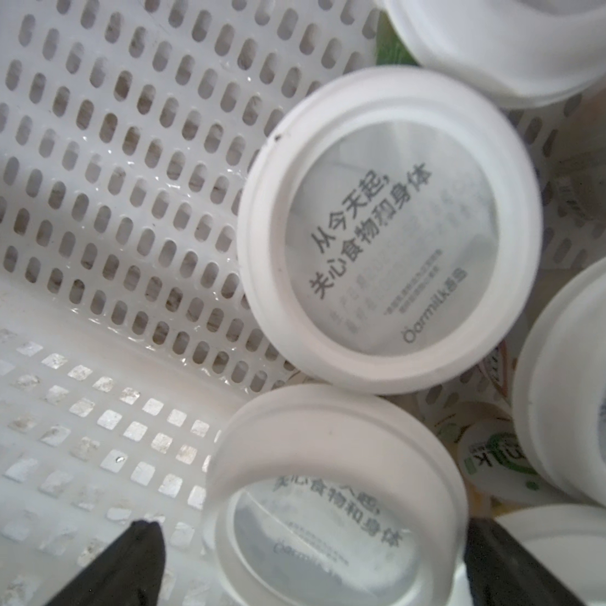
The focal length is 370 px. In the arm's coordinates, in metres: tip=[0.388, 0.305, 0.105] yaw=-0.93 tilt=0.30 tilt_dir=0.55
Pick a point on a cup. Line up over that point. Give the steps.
Cup: at (332, 570)
Where the gripper would land: (317, 536)
Offset right in the picture: about 0.004 m
Offset up in the picture: about -0.011 m
Picture right, in the arm's axes = (cos(yaw), sin(yaw)) = (cos(-0.93), sin(-0.93)) = (0.598, -0.802)
Picture up, in the arm's axes = (-sin(yaw), cos(yaw)) = (0.802, 0.598)
Move = offset right * picture right + offset up * picture up = 0.004 * (0.598, -0.802) + (-0.011) * (0.802, 0.598) = (-0.006, -0.010) m
Goal = tip + move = (0.388, 0.305) + (-0.006, -0.010) = (0.382, 0.295) m
Length of the move = sqrt((-0.006)^2 + (-0.010)^2) = 0.012 m
Lined up before the move (within 0.02 m)? 0.012 < 0.02, so yes
